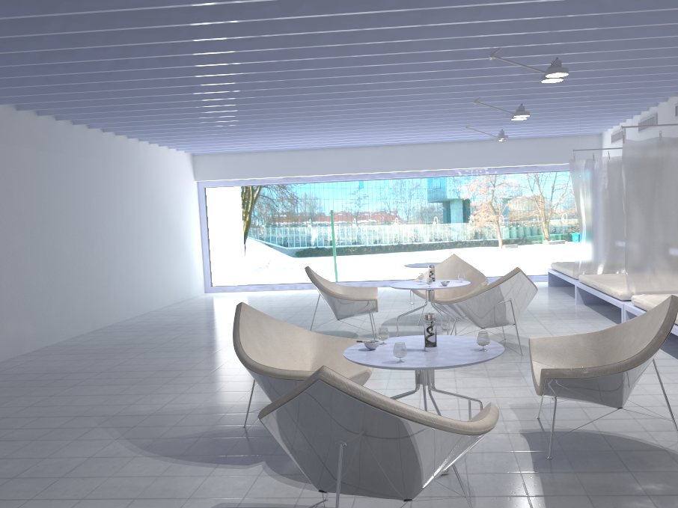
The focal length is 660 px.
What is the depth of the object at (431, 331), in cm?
338.1
